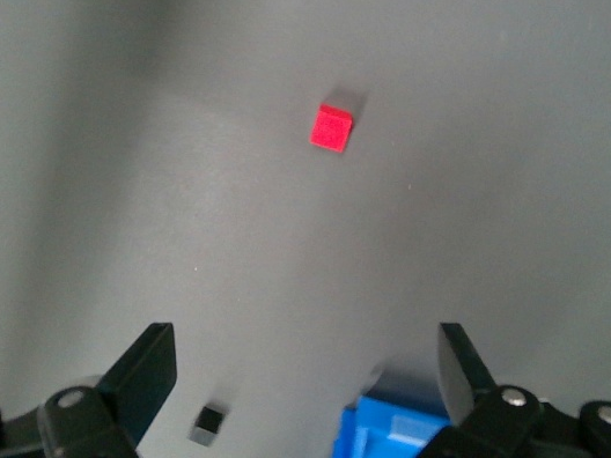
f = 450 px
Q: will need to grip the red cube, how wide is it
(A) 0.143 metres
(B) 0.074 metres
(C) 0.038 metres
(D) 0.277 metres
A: C
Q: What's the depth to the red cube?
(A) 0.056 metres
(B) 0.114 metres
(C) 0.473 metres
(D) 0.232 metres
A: C
